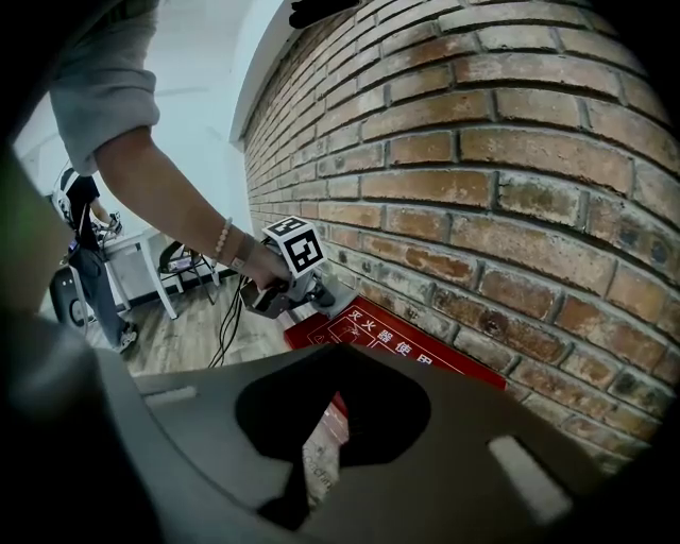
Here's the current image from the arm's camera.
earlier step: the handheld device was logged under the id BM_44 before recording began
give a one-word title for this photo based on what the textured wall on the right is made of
brick
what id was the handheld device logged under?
the handheld device was logged under BM_44.
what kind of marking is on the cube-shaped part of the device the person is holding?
black and white square tag markers
What depth does the camera see the box at pixel 393,344 at in mm? A rough figure will do.
252 mm
Next: the surface at 381,334 or the surface at 341,277, which is closer to the camera?
the surface at 381,334
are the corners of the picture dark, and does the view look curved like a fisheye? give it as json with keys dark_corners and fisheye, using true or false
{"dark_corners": true, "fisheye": true}
Between the surface at 355,247 and the surface at 317,286, which is further from where the shot was taken?
the surface at 355,247
